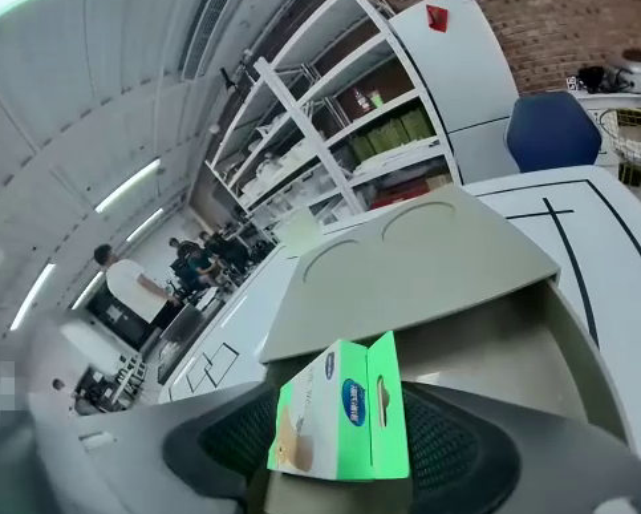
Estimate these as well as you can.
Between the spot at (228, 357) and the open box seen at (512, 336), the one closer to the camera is the open box seen at (512, 336).
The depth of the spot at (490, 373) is 8.5 cm.
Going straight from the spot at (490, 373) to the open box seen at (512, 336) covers 3.1 cm.
